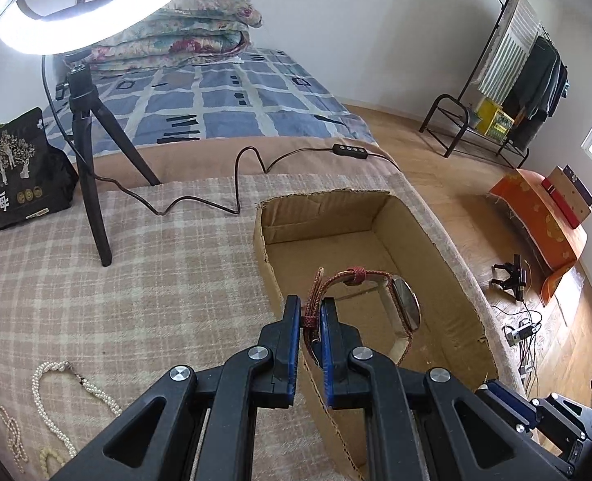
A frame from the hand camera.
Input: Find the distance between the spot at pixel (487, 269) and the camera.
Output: Approximately 83.1 cm.
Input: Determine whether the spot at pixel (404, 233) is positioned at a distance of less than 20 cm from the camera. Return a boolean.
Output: False
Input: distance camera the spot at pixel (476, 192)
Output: I'd say 123.1 cm.
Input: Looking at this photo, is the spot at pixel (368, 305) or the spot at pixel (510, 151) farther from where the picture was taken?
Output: The spot at pixel (510, 151) is deeper.
